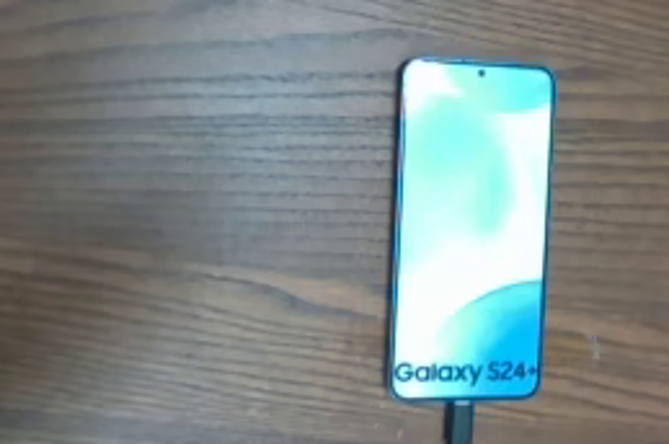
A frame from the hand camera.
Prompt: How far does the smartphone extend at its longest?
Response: Roughly 15.5 cm.

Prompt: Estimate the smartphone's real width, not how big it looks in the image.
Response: Around 7.3 cm across.

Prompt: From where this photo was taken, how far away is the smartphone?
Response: Estimated at 38.7 cm.

